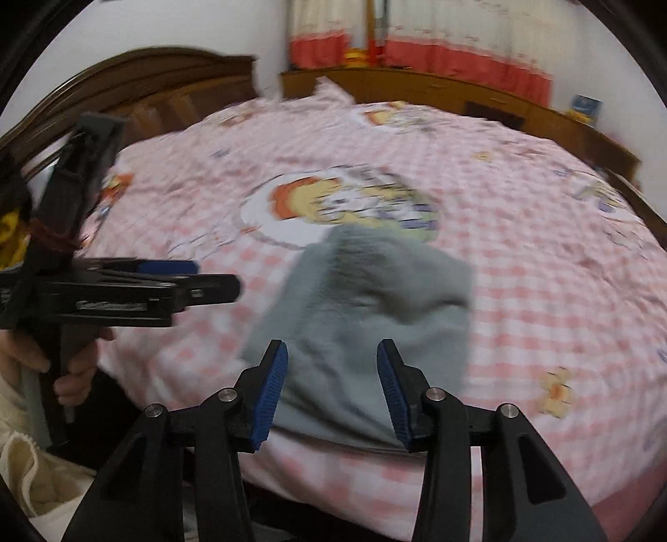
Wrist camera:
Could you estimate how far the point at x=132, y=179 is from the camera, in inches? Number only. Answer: 19.6
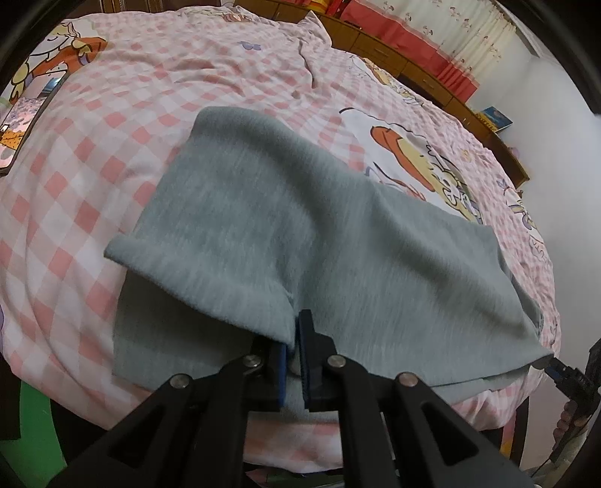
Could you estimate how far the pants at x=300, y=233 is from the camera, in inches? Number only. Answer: 5.1
